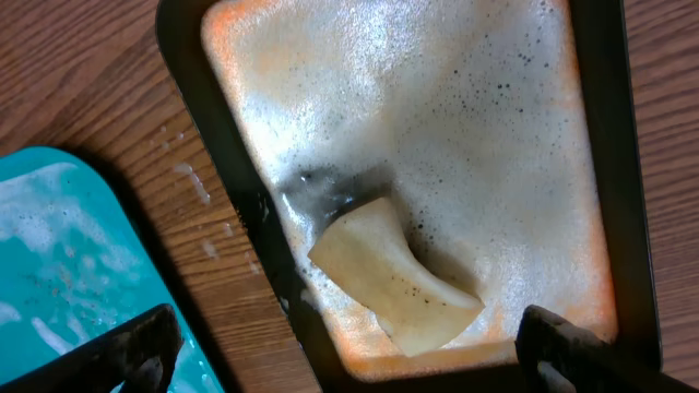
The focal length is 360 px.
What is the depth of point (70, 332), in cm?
30.2
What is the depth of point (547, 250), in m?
0.199
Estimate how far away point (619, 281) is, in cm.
19.3
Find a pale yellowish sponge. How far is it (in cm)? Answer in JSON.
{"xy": [393, 278], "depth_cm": 19.5}
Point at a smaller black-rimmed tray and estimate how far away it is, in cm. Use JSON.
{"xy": [612, 164], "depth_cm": 17.1}
